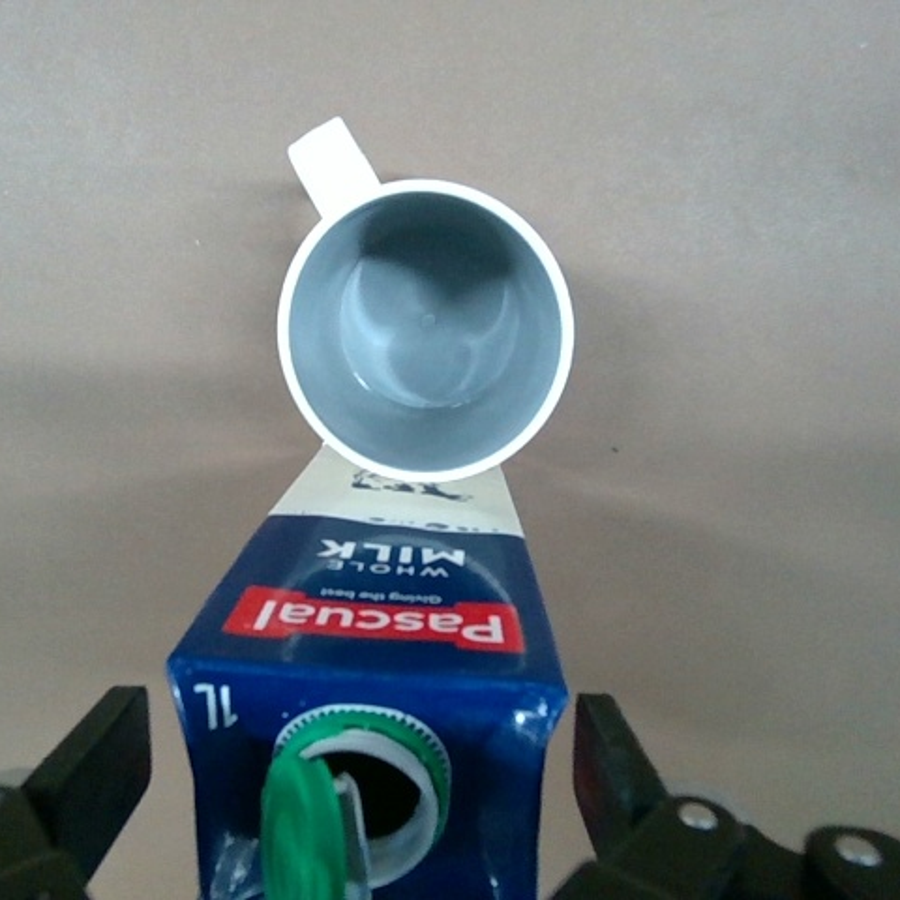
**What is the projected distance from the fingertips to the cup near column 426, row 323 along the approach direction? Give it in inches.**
5.4 inches

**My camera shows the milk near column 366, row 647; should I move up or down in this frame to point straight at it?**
up

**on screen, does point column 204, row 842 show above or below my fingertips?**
below

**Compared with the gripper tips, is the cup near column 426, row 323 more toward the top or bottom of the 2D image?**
top

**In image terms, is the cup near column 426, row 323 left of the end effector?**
nope

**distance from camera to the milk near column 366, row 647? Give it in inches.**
5.1 inches

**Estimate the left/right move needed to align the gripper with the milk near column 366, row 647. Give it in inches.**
0.1 inches right

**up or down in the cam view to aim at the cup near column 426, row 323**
up

